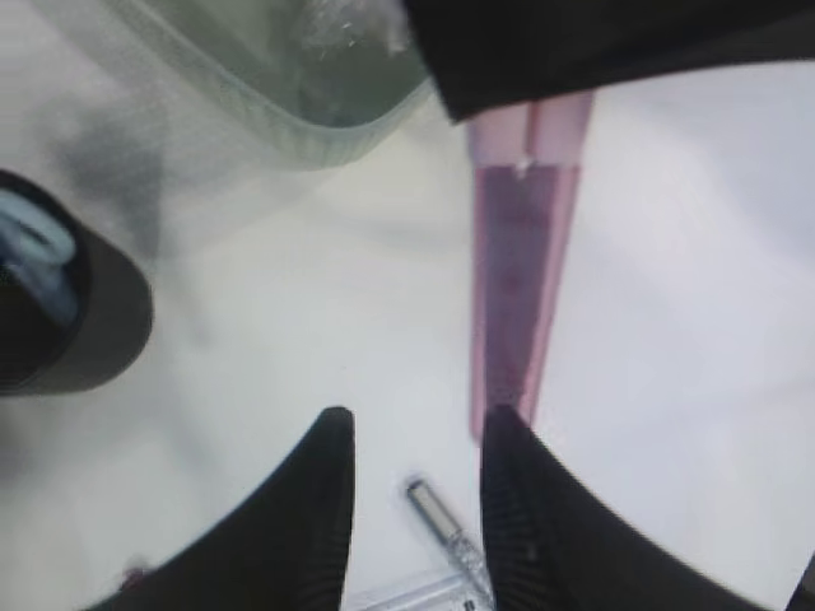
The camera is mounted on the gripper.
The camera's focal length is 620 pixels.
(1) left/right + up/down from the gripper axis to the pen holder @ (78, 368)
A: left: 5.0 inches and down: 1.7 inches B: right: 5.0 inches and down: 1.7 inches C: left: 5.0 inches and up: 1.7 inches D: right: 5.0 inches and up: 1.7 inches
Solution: A
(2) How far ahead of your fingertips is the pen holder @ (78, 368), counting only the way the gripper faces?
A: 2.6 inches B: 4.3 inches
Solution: B
